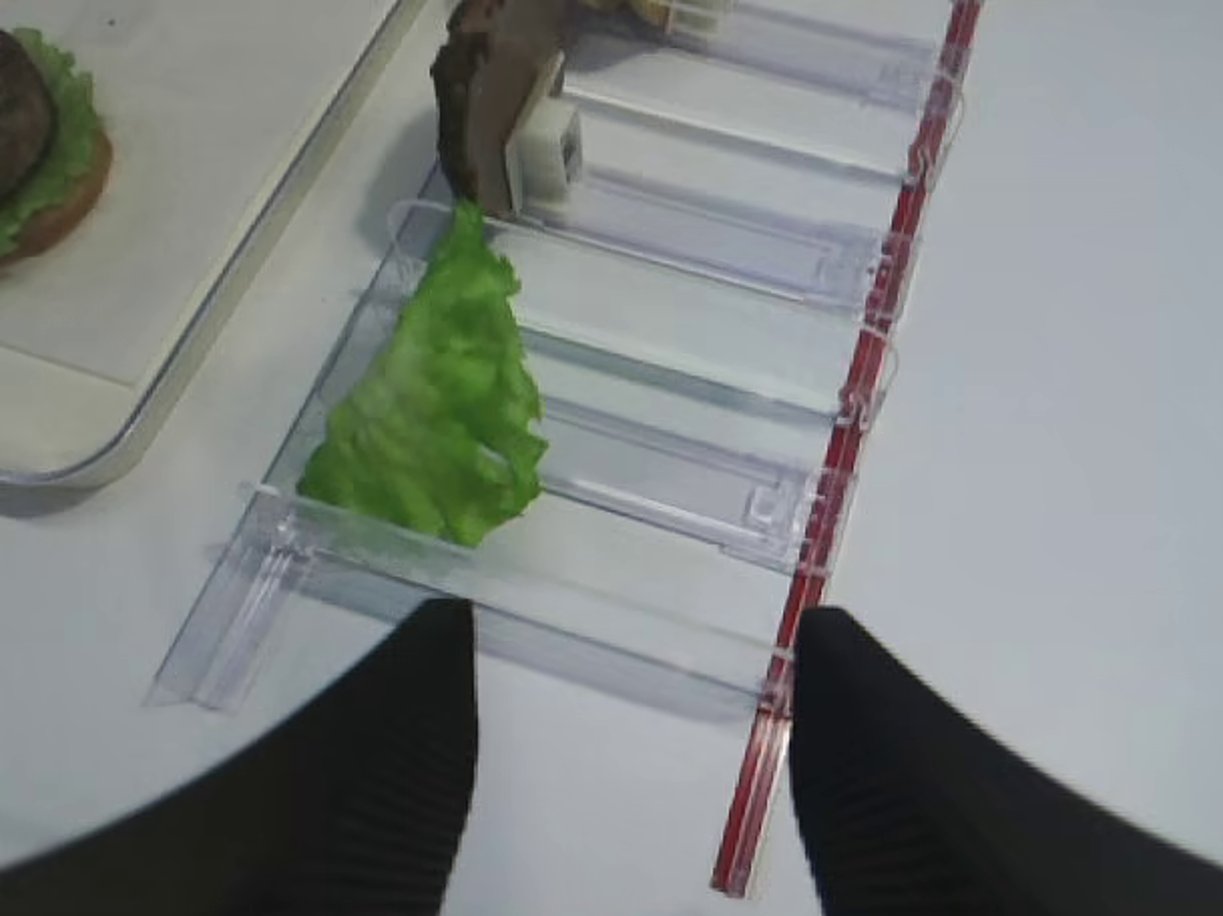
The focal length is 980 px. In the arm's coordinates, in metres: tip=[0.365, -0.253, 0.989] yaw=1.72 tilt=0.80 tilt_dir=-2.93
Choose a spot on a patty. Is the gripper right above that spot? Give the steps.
Patty: at (29, 119)
Spot straight below the gripper: (673, 792)
Error right in the picture: about -0.232 m
Error up in the picture: about 0.226 m
Picture right, in the arm's axes = (cos(yaw), sin(yaw)) = (cos(1.72), sin(1.72)) = (-0.149, 0.989)
Picture up, in the arm's axes = (-sin(yaw), cos(yaw)) = (-0.989, -0.149)
Move = error right * picture right + error up * picture up = -0.232 * (-0.149, 0.989) + 0.226 * (-0.989, -0.149) = (-0.189, -0.263) m
New position = tip + move = (0.365, -0.253) + (-0.189, -0.263) = (0.176, -0.516) m
Length of the move = sqrt((-0.189)^2 + (-0.263)^2) = 0.324 m
Lined up (within 0.02 m)? 0.324 >= 0.02, so no
